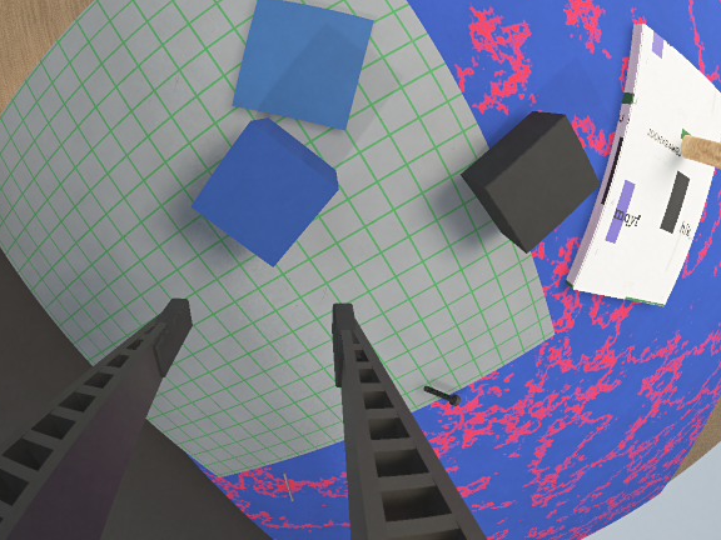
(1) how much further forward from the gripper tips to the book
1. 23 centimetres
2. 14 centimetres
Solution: 2. 14 centimetres
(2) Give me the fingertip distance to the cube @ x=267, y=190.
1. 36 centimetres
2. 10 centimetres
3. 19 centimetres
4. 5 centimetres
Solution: 2. 10 centimetres
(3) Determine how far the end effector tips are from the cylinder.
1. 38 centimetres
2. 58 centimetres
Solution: 1. 38 centimetres
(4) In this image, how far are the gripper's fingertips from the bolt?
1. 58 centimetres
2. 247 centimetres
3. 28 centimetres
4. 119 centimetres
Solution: 3. 28 centimetres
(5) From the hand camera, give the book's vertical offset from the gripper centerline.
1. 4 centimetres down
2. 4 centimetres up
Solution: 2. 4 centimetres up
